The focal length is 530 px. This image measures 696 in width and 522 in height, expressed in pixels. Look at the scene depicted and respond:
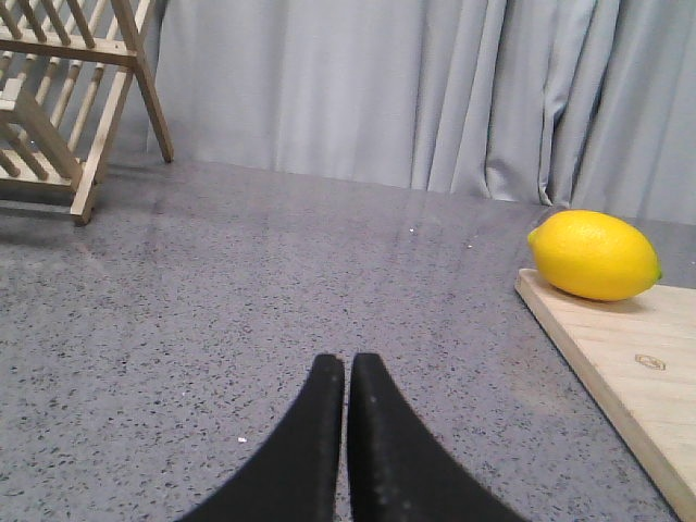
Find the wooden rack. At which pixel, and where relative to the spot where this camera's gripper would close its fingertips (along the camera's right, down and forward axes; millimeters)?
[60,98], offset (-277, -168, 405)

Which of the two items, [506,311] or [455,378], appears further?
[506,311]

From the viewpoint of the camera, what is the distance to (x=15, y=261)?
378 millimetres

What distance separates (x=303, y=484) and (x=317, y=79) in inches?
28.54

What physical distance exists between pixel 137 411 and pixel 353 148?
0.562 m

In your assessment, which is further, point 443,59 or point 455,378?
point 443,59

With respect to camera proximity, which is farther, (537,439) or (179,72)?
(179,72)

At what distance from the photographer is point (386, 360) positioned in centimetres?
31.7

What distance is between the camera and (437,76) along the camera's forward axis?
0.732 metres

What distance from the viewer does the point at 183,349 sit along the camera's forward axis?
30.0 cm

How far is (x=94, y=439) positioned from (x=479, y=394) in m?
0.191

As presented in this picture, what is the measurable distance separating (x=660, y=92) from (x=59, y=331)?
79.4 centimetres

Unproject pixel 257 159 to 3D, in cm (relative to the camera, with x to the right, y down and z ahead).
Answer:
(-13.1, -11.4, 76.9)

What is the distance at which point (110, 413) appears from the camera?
243 millimetres

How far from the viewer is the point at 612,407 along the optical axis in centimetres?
28.2

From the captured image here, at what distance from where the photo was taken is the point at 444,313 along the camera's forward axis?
1.276 ft

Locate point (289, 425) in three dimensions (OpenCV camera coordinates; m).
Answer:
(-0.009, 0.029, 0.083)

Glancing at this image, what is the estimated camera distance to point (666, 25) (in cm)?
72.1
